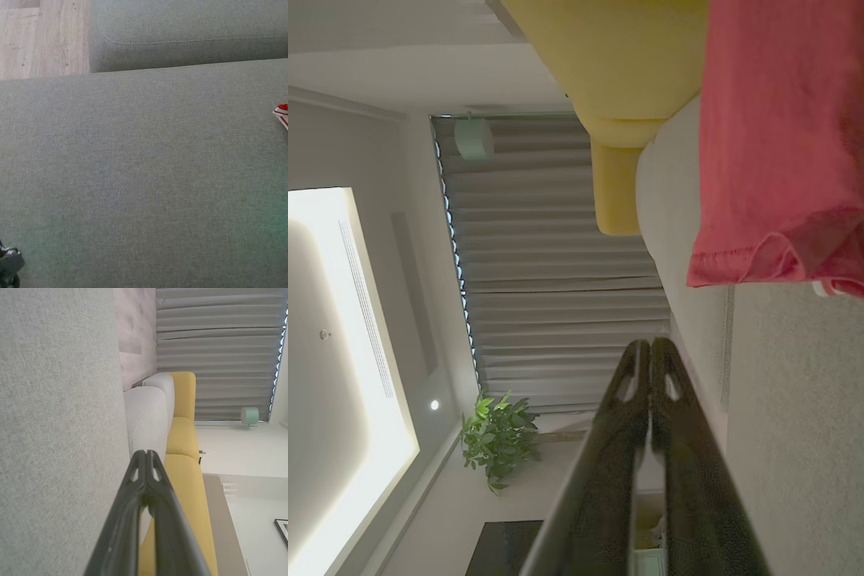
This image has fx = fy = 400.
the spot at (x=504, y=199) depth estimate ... 3.8 metres
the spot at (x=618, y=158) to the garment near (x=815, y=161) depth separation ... 2.6 metres
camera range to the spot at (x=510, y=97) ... 2.9 metres
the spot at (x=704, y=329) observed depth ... 0.6 metres
